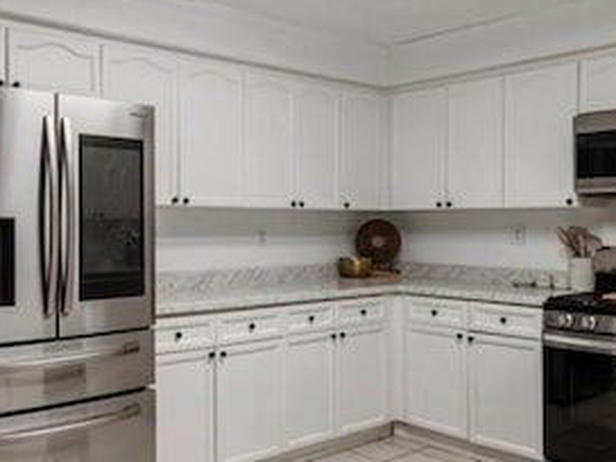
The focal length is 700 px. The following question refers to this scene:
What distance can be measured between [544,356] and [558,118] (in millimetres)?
1380

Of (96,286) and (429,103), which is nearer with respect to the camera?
(96,286)

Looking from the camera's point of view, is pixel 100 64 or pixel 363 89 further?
pixel 363 89

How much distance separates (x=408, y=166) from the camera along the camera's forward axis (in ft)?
16.2

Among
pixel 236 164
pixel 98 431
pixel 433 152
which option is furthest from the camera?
pixel 433 152

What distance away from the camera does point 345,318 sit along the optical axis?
4.16m

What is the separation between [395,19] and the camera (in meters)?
4.25

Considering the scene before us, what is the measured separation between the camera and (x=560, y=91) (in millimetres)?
4246

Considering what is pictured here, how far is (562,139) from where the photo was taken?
4.25 meters

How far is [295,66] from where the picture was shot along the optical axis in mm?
4294

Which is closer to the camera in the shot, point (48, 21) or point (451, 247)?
point (48, 21)

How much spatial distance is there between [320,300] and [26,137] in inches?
80.0

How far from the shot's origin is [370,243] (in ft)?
17.1

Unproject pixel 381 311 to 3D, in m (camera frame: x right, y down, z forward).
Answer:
(0.42, 0.49, 4.42)

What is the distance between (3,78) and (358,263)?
2.67 metres

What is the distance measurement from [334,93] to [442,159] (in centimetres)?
82

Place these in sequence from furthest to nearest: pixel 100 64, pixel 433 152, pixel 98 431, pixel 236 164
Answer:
pixel 433 152 > pixel 236 164 > pixel 100 64 > pixel 98 431

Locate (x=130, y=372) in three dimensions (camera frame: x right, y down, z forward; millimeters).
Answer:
(-734, 580, 2810)

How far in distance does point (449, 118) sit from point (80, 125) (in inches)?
109

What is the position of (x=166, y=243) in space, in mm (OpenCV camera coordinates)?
(-835, 72, 4021)

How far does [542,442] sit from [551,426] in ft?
0.52

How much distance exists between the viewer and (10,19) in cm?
302

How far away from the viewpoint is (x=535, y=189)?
14.3 ft
